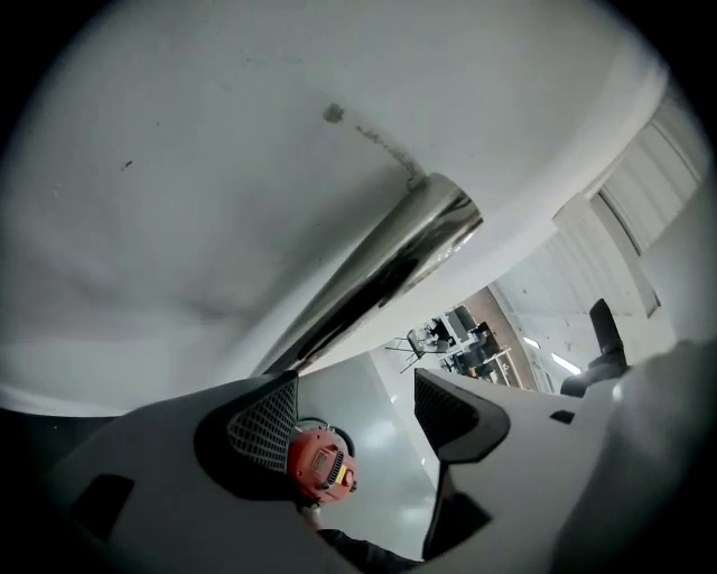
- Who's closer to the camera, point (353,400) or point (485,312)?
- point (353,400)
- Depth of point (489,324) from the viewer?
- 4.61 metres
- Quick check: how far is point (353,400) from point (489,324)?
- 5.52 metres
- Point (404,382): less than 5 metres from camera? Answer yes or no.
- yes
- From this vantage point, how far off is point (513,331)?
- 4.18 metres
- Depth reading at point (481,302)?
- 4.86 metres
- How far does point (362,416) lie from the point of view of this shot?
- 1.07 metres
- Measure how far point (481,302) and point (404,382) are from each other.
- 4.40 metres
